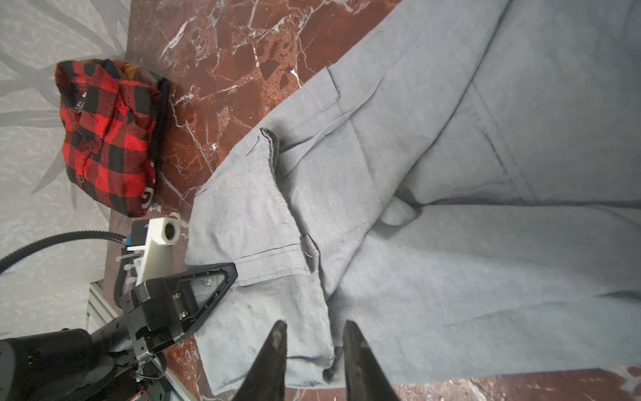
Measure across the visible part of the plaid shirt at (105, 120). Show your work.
Physical span: about 24.2 cm
Endpoints: (95, 199), (114, 61)
Apparent span = sqrt((114 - 95)^2 + (199 - 61)^2) = 139 px
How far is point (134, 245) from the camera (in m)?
0.278
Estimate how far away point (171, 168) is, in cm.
38.8
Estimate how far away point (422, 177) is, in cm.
17.5
